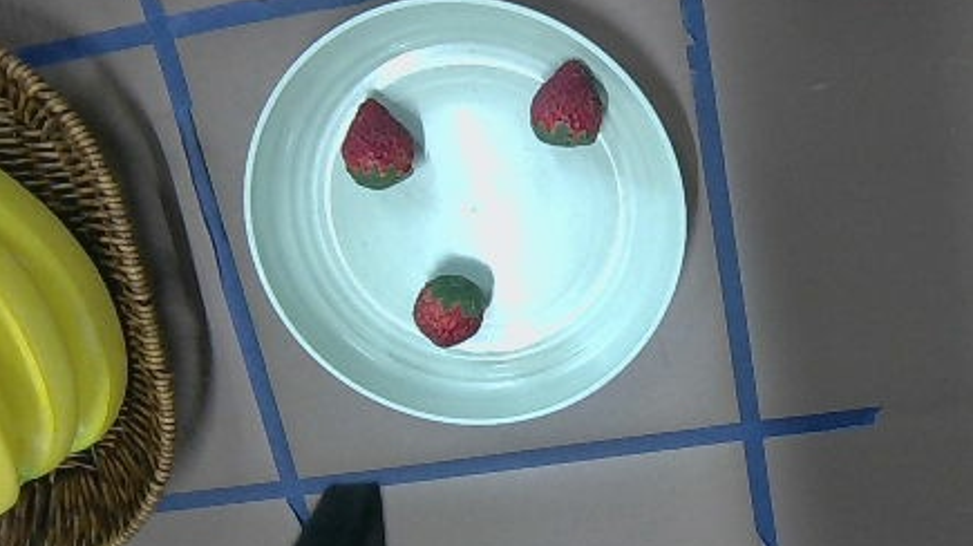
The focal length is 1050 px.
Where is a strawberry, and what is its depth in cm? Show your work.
Position in the image: (567, 113)
Opposite edges: (541, 139), (597, 83)
Span in pixels = √((597 − 541)² + (139 − 83)²) = 79 px
Actual span ≈ 3.3 cm
Distance = focal length × actual span ÷ span in pixels = 1050 × 3.3 ÷ 79 = 43.9 cm
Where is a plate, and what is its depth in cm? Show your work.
Position in the image: (571, 236)
Opposite edges: (264, 109), (666, 311)
Span in pixels = √((666 − 264)² + (311 − 109)²) = 450 px
Actual span ≈ 19.7 cm
Distance = focal length × actual span ÷ span in pixels = 1050 × 19.7 ÷ 450 = 46.0 cm
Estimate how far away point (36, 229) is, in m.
0.46
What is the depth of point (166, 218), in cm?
49.7
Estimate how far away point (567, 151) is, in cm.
46.8
